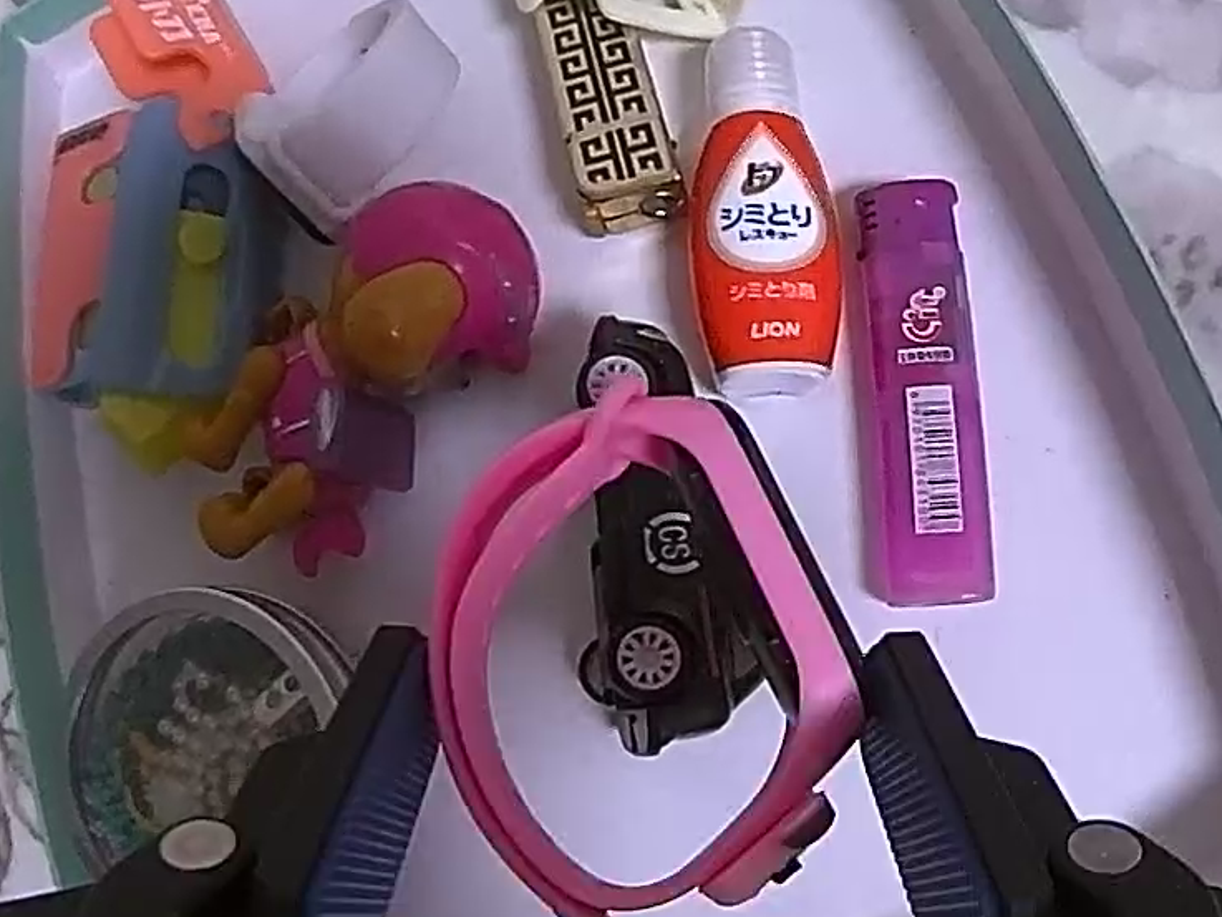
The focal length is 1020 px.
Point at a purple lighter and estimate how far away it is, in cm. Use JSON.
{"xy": [919, 407], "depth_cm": 17.4}
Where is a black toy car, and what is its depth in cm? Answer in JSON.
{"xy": [688, 639], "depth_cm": 15.3}
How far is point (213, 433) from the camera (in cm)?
18.3
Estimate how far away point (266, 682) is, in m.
0.165
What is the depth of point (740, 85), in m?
0.193
